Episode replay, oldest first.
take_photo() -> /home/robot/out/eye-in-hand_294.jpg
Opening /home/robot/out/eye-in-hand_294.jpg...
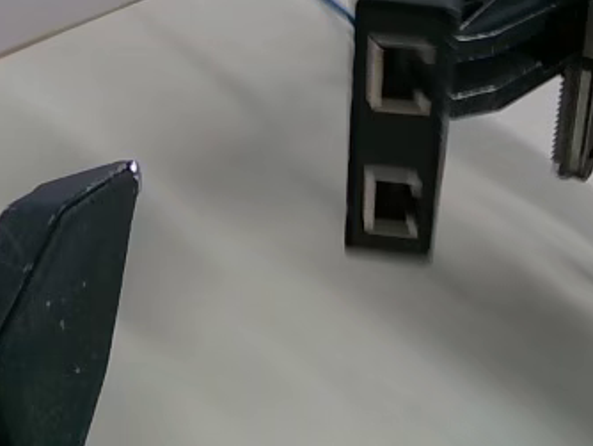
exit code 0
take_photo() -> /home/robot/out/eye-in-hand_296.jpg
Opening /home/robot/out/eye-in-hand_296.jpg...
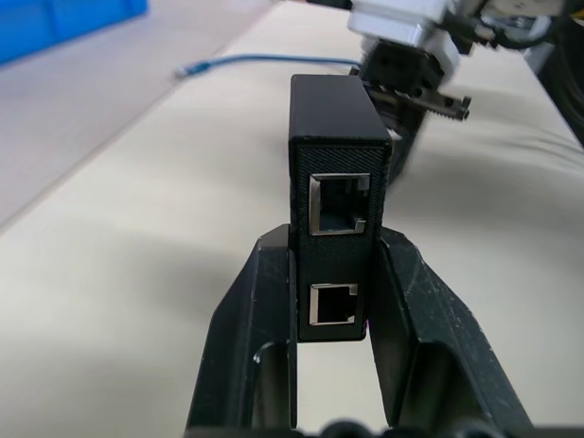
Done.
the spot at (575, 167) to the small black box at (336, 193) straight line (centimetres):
37
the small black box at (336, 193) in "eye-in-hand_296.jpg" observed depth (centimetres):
8
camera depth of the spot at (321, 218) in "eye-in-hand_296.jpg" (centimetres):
8
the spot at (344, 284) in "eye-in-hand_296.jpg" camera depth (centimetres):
8
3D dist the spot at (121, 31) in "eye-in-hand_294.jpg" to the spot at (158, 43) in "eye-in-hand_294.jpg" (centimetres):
2
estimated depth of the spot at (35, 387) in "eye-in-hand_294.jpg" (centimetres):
7
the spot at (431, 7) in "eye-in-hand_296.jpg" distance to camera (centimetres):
19
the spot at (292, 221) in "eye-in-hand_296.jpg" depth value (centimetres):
8
